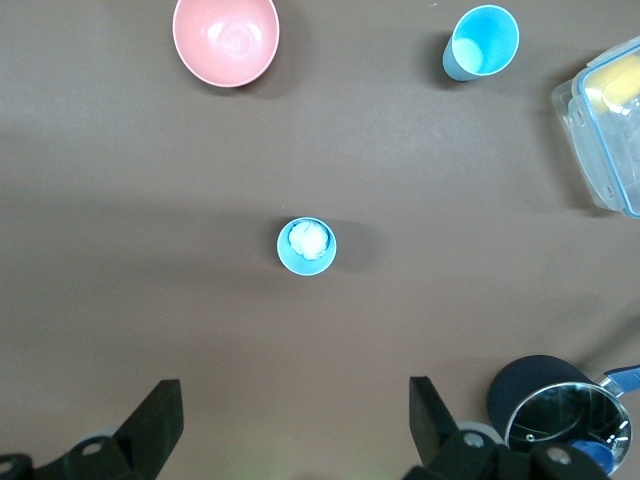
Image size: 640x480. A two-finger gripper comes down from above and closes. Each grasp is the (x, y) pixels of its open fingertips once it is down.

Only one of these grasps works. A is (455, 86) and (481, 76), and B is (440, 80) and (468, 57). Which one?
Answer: B

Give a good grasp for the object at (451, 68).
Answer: [[440, 77], [466, 56]]

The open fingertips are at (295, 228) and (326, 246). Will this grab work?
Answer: No

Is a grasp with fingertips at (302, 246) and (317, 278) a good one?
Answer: Yes

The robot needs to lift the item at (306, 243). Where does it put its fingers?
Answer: [[284, 221], [337, 252]]

